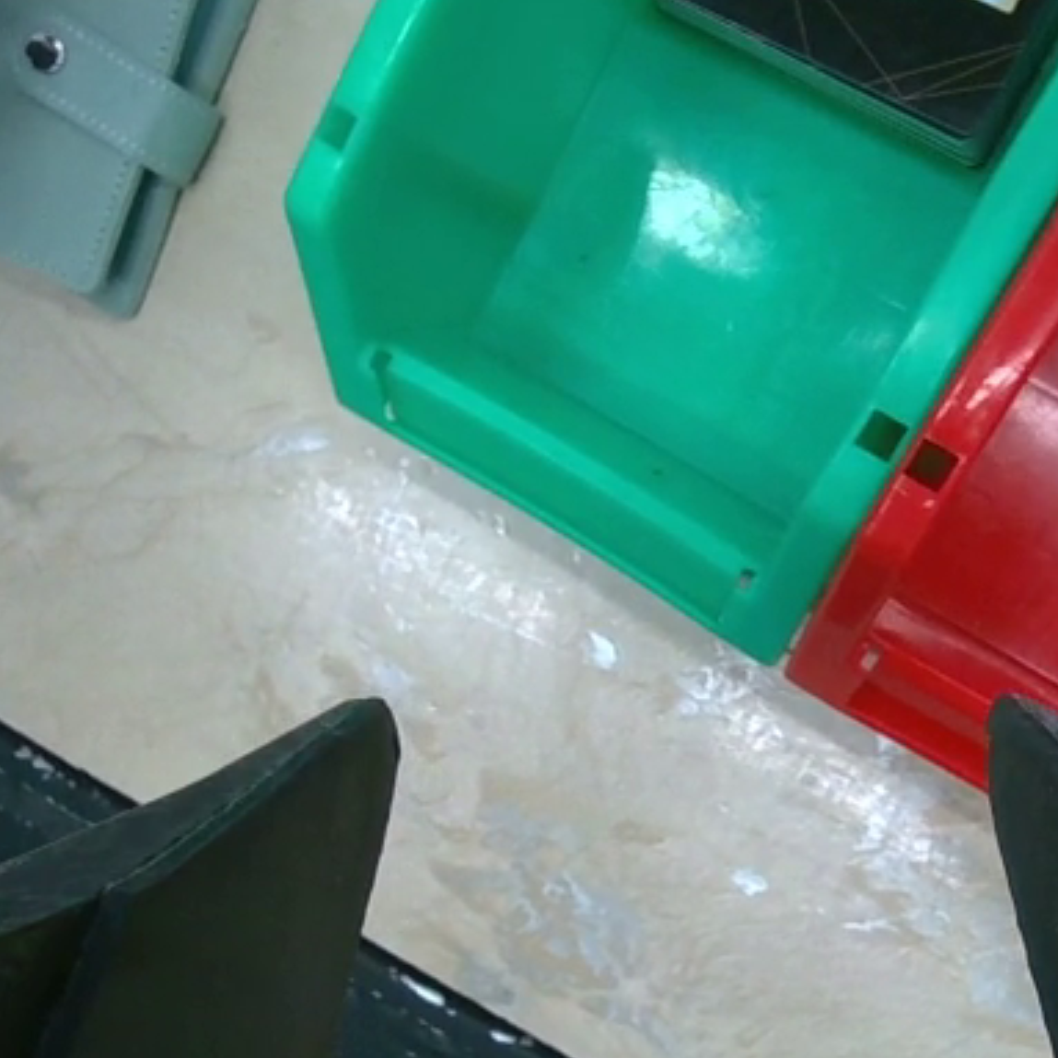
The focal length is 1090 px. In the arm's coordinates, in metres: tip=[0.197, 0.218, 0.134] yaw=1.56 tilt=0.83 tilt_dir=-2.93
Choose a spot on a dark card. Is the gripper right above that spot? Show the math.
Dark card: pixel (935, 12)
Spot straight below the gripper: (777, 654)
Offset right in the picture ≈ 0.030 m
Offset up in the picture ≈ 0.129 m
Picture right, in the arm's axes = (cos(yaw), sin(yaw)) = (cos(1.56), sin(1.56)) = (0.011, 1.000)
Picture up, in the arm's axes = (-sin(yaw), cos(yaw)) = (-1.000, 0.011)
Move = offset right × picture right + offset up × picture up = 0.030 × (0.011, 1.000) + 0.129 × (-1.000, 0.011) = (-0.129, 0.031) m
Target = tip + move = (0.197, 0.218) + (-0.129, 0.031) = (0.068, 0.249) m
Distance to move = √((-0.129)² + 0.031²) = 0.133 m
Lined up (within 0.02 m)? 0.133 ≥ 0.02, so no
